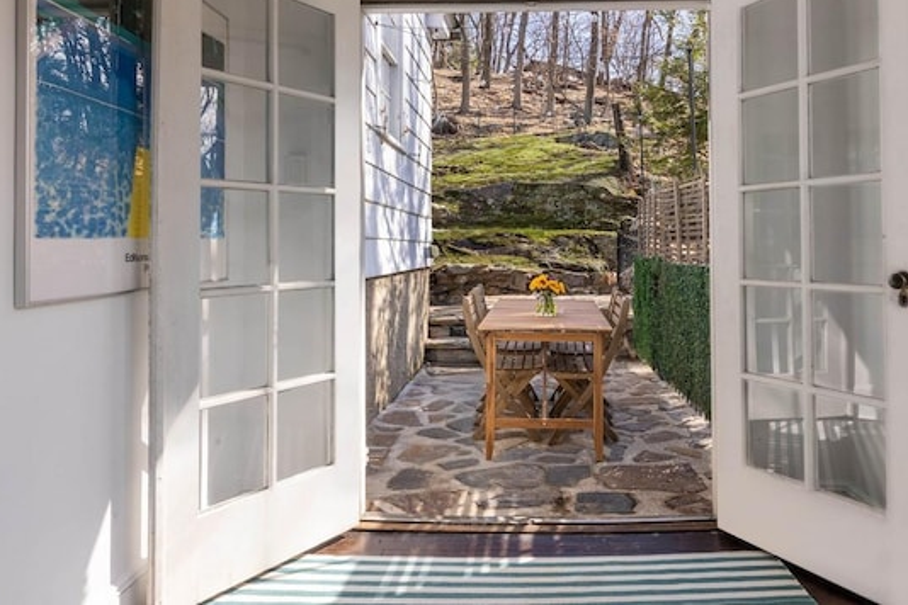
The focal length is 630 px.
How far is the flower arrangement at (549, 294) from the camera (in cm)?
444.9
